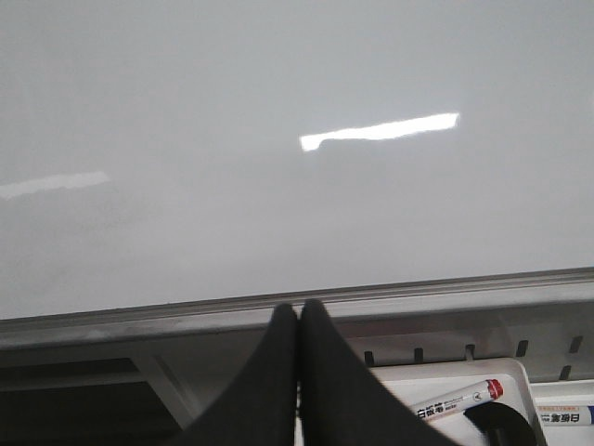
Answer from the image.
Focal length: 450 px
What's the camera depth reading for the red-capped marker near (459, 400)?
37.8 centimetres

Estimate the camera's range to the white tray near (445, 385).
38.8 centimetres

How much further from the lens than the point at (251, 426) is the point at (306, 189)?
20.7 centimetres

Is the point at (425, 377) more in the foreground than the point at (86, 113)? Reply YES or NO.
NO

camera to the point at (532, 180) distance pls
25.6 centimetres

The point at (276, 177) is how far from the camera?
27.3 centimetres

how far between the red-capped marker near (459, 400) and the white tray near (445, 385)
1.6 centimetres

